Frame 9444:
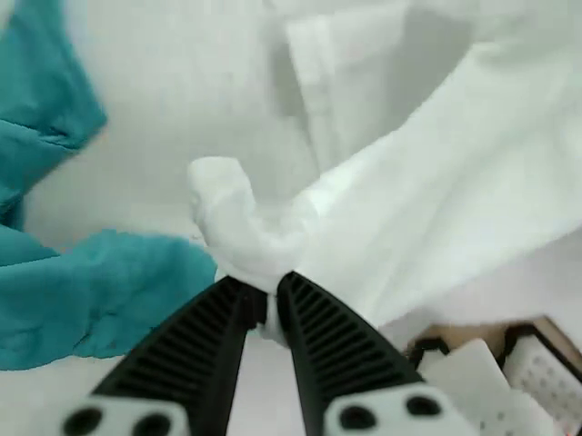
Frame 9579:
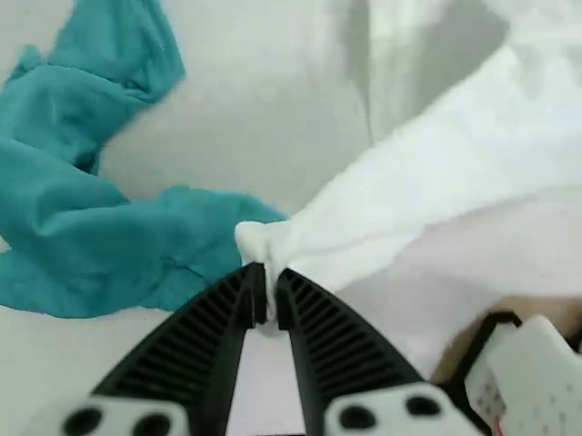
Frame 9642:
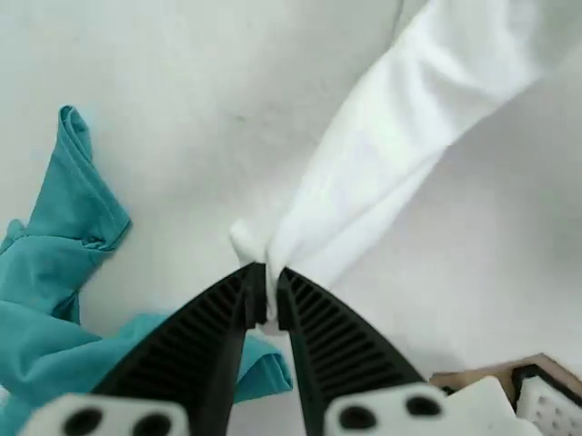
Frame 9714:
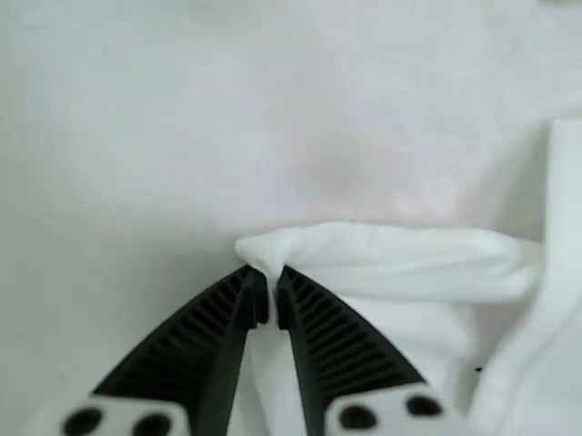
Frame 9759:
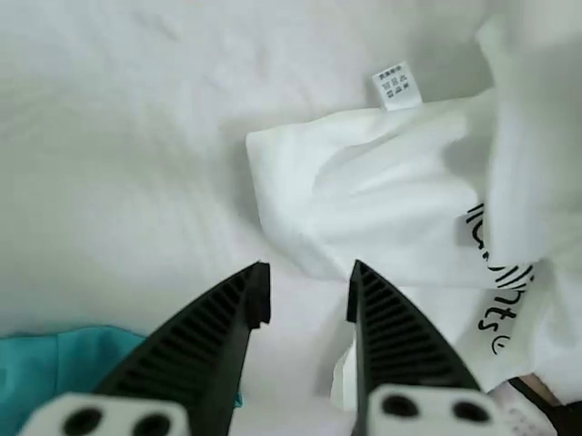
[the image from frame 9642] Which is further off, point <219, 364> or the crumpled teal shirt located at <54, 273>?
In terms of distance to the camera, between point <219, 364> and the crumpled teal shirt located at <54, 273> the larger belongs to the crumpled teal shirt located at <54, 273>.

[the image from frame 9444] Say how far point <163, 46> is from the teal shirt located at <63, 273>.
A straight line from point <163, 46> to the teal shirt located at <63, 273> would be 0.134 metres long.

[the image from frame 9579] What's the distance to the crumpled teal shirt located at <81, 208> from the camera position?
The crumpled teal shirt located at <81, 208> sits 0.217 metres from the camera.

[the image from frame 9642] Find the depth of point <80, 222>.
The estimated depth of point <80, 222> from the camera is 0.301 metres.

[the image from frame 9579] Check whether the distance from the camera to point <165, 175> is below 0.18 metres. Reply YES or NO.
NO.

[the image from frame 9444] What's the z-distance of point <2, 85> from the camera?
The camera's distance to point <2, 85> comes out to 0.233 metres.

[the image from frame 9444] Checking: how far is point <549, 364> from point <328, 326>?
The real-world distance between point <549, 364> and point <328, 326> is approximately 0.196 metres.

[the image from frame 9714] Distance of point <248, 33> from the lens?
Along the camera's viewing axis, point <248, 33> is 0.111 metres out.

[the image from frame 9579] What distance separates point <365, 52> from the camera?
Point <365, 52> lies at roughly 0.219 metres from the camera.

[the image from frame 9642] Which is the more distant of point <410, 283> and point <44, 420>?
Between point <44, 420> and point <410, 283>, the one that lies farther from the camera is point <410, 283>.

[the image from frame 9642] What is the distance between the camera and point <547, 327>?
From where the picture was taken, point <547, 327> is about 0.244 metres away.

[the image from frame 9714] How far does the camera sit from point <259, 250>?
Measured from the camera, point <259, 250> is 0.137 metres away.

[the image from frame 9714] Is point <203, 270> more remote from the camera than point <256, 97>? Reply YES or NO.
YES.

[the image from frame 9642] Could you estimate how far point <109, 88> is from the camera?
From the lens, point <109, 88> is about 0.295 metres away.

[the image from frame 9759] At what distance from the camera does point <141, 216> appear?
In camera coordinates, point <141, 216> has a depth of 0.179 metres.

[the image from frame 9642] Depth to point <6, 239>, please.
The camera is separated from point <6, 239> by 0.319 metres.

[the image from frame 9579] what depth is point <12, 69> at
Seen from the camera, point <12, 69> lies at a depth of 0.254 metres.

